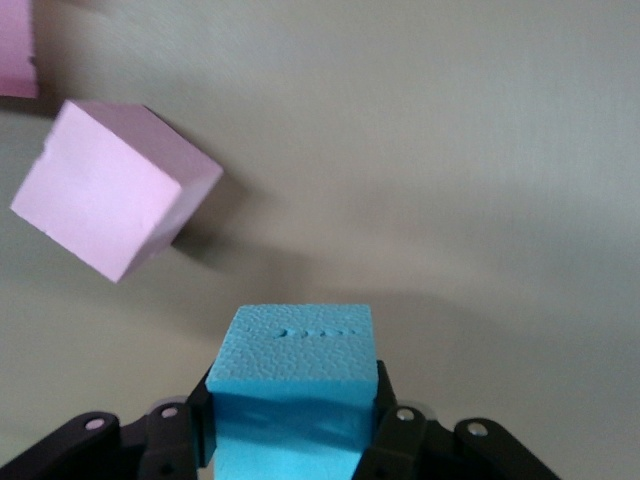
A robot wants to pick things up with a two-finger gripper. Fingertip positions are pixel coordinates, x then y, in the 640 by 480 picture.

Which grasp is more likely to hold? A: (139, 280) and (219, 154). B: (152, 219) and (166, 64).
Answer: A

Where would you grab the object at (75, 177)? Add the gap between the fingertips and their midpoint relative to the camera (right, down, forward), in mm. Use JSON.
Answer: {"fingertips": [[97, 99], [175, 256]], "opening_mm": 90, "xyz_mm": [-100, -34, 208]}

